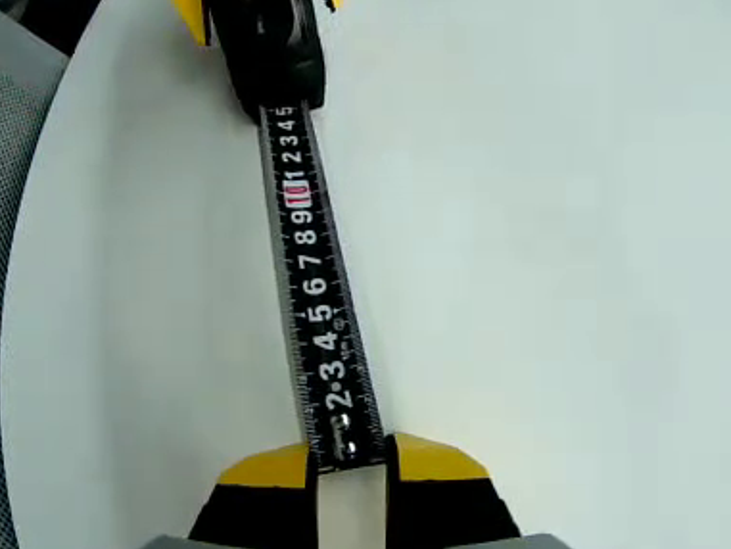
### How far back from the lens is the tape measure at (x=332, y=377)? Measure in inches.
From the lens, the tape measure at (x=332, y=377) is about 4.6 inches away.

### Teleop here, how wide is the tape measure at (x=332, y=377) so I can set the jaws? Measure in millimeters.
For the tape measure at (x=332, y=377), the width is 22 millimeters.

